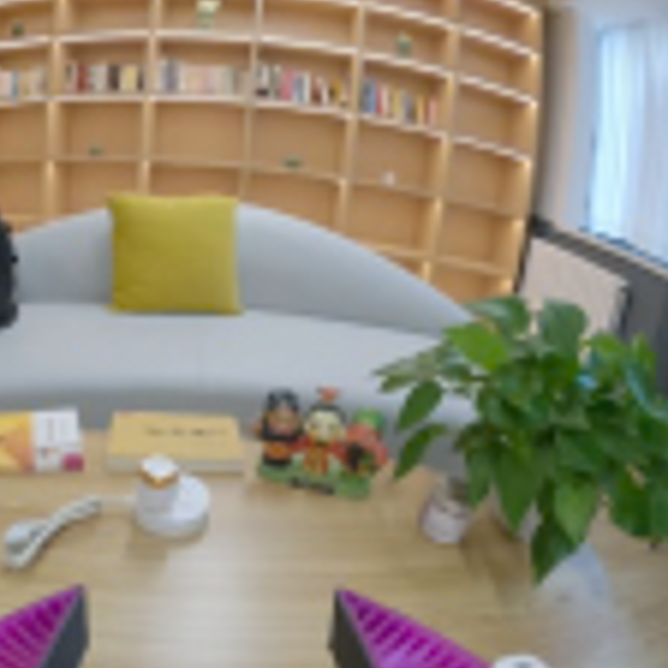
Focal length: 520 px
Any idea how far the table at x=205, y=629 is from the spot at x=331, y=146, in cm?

285.7cm.

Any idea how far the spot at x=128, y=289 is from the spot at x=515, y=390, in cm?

119.2cm.

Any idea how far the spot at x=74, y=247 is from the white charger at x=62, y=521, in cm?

117.6cm.

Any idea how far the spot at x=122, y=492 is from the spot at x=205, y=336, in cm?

75.5cm.

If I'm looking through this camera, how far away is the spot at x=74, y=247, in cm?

147.1cm.

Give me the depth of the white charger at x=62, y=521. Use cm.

52.3cm.

